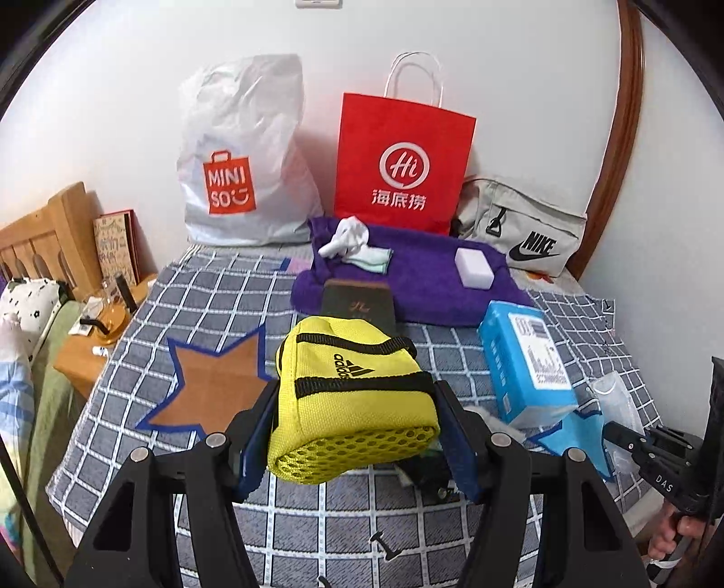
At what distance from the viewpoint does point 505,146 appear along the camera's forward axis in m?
0.484

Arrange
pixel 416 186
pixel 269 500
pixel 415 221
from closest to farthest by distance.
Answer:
pixel 269 500 → pixel 416 186 → pixel 415 221

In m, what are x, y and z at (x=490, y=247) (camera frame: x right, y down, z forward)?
(0.263, -0.134, 0.497)

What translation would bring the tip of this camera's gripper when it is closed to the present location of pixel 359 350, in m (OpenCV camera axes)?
(0.001, -0.019, -0.007)

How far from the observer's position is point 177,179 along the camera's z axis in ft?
1.644

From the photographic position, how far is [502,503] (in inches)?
1.94

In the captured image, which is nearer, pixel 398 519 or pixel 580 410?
pixel 398 519

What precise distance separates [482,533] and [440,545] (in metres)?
0.205

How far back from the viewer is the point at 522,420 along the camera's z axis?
247 millimetres

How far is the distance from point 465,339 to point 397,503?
0.234m

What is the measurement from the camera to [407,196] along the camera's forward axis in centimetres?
46.1

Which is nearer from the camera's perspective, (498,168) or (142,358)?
(142,358)

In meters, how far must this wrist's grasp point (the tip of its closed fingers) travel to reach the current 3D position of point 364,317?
0.151

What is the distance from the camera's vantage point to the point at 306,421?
0.272ft

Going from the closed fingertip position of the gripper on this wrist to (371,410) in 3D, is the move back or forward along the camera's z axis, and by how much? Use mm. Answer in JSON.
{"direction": "back", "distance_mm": 41}

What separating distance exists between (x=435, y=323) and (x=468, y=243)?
0.764 ft

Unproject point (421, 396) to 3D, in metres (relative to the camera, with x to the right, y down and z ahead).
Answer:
(0.024, 0.030, 0.098)

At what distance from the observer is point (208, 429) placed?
226 mm

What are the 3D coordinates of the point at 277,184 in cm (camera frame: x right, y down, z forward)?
(-11.7, -19.0, 36.2)

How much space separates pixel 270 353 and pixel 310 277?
11.0 cm

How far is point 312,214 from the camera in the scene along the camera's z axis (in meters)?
0.468

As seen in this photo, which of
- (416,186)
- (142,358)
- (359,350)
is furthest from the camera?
(416,186)

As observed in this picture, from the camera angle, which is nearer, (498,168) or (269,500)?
(269,500)

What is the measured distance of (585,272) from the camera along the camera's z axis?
638 millimetres

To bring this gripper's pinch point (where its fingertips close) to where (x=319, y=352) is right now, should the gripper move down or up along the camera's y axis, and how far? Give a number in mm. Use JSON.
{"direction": "up", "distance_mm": 19}

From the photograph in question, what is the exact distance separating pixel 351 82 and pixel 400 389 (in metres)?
0.566

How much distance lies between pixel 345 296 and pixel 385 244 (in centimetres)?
23.6
